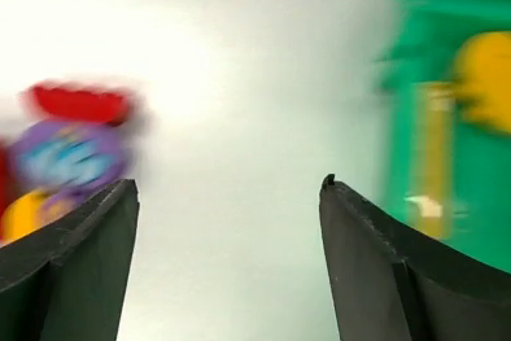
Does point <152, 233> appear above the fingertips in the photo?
no
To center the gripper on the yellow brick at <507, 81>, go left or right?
right
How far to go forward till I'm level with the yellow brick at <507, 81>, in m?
approx. 0.126 metres
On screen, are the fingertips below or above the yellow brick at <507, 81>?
below
